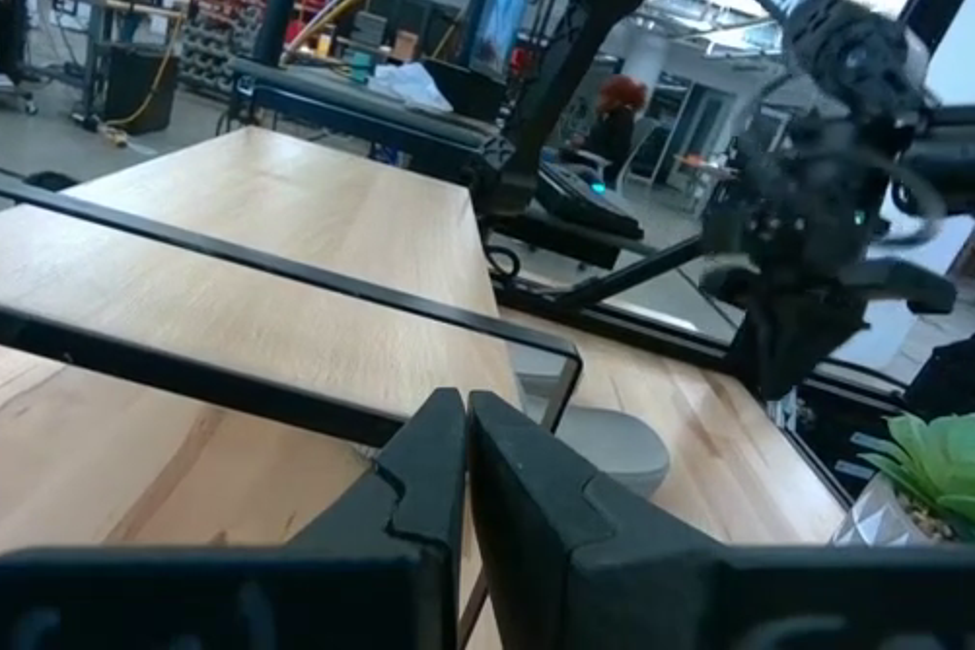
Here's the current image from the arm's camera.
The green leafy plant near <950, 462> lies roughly 29.0 centimeters from the fingertips.
